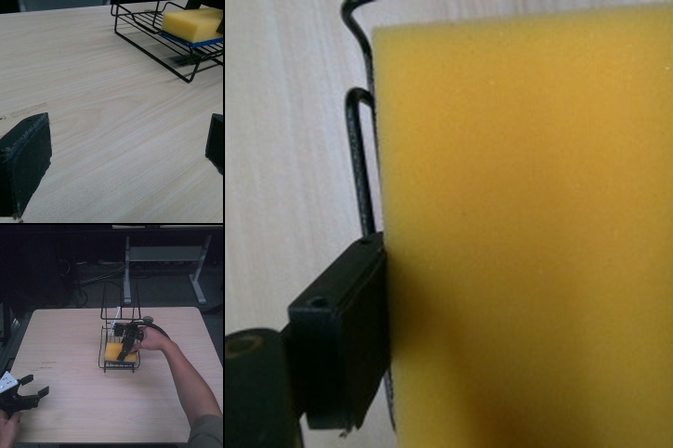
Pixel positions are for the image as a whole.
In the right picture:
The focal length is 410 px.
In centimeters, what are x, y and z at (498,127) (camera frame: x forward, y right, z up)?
(6.9, 0.9, 1.6)

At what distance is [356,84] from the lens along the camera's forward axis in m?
0.173

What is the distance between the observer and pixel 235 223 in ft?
0.627

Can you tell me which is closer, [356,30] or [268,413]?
[268,413]

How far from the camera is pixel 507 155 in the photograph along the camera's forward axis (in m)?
0.068

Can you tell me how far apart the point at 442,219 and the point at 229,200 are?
0.501 ft

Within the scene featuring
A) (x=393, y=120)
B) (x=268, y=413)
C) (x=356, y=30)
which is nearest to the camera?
(x=268, y=413)

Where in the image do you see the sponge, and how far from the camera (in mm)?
(549, 215), 67 mm

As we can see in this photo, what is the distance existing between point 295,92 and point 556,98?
0.146 meters

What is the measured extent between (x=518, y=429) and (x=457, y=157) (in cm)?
4.8

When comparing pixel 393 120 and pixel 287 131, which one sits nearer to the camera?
pixel 393 120

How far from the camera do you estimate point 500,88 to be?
69 mm

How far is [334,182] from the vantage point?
0.582 feet

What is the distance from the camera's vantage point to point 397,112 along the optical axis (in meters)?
0.075

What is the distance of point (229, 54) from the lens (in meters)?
0.190

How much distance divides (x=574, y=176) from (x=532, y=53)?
2.3cm

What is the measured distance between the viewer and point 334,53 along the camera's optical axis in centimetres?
17.6

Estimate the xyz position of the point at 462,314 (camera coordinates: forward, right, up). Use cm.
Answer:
(7.2, 0.3, -1.6)
